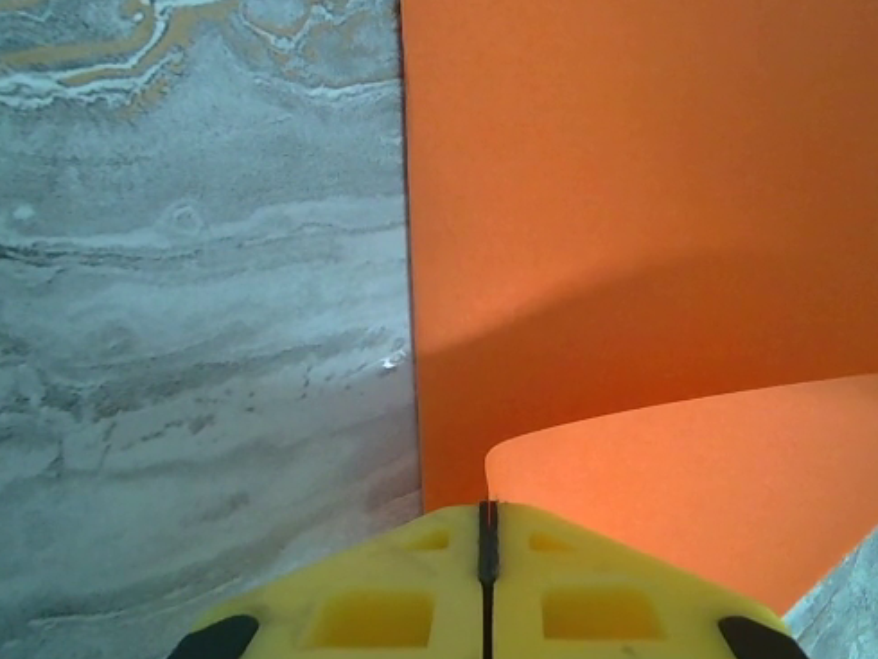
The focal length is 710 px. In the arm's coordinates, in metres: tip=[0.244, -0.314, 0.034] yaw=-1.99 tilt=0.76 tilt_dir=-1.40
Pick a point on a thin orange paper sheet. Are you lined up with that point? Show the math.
Thin orange paper sheet: pixel (713, 162)
Going straight down, the gripper lands at: (401, 499)
Error right in the image: about 0.046 m
Error up in the image: about 0.053 m
Image right, in the arm's axes = (cos(yaw), sin(yaw)) = (cos(-1.99), sin(-1.99)) = (-0.407, -0.913)
Image up, in the arm's axes = (-sin(yaw), cos(yaw)) = (0.913, -0.407)
Move = error right * image right + error up * image up = 0.046 * (-0.407, -0.913) + 0.053 * (0.913, -0.407) = (0.030, -0.064) m
Target = tip + move = (0.244, -0.314) + (0.030, -0.064) = (0.274, -0.378) m
Length of the move = sqrt(0.030^2 + (-0.064)^2) = 0.071 m
Lined up (within 0.02 m)? 0.071 >= 0.02, so no
